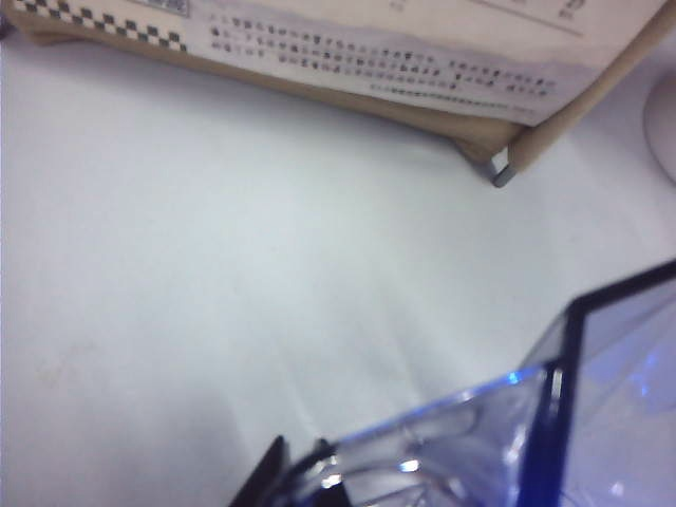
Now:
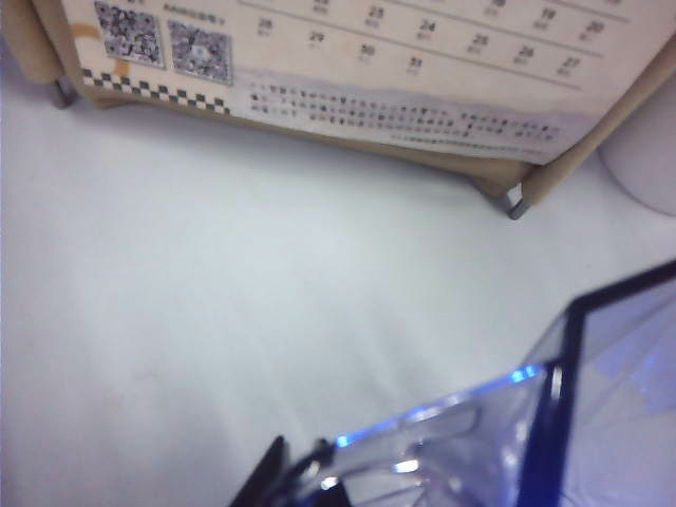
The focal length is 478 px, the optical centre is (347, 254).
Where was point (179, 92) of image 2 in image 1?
[127, 23]
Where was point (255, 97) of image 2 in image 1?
[215, 32]
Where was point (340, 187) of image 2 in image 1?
[312, 145]
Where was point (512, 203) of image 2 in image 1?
[497, 169]
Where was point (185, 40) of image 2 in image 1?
out of view
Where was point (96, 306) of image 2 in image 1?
[30, 269]
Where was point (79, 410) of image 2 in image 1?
[9, 385]
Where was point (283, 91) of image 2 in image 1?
[248, 25]
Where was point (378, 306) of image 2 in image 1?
[351, 276]
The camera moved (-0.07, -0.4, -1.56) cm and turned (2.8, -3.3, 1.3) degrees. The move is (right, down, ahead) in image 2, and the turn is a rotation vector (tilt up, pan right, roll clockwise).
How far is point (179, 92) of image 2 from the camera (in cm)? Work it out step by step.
In image 1: (127, 23)
Lens distortion: small
With the camera's turn undone = (127, 23) rotated by (-2.8, 3.3, -1.3) degrees = (159, 61)
Shift in y = 61 - 92 = -31 px
Pixels from centre = 61 - 254 = -193 px
Depth = (focal length * move down - pixels from centre * move ahead) / shift = (478 * (-0.4) - (-193) * (-1.56)) / (-31) = (-191.2 - 301.08) / (-31) = -492.28 / (-31) = 15.9 cm
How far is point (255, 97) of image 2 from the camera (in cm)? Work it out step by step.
In image 1: (215, 32)
Lens distortion: small
With the camera's turn undone = (215, 32) rotated by (-2.8, 3.3, -1.3) degrees = (242, 65)
Shift in y = 65 - 97 = -32 px
Pixels from centre = 65 - 254 = -189 px
Depth = (focal length * move down - pixels from centre * move ahead) / shift = (478 * (-0.4) - (-189) * (-1.56)) / (-32) = (-191.2 - 294.84) / (-32) = -486.04 / (-32) = 15.2 cm
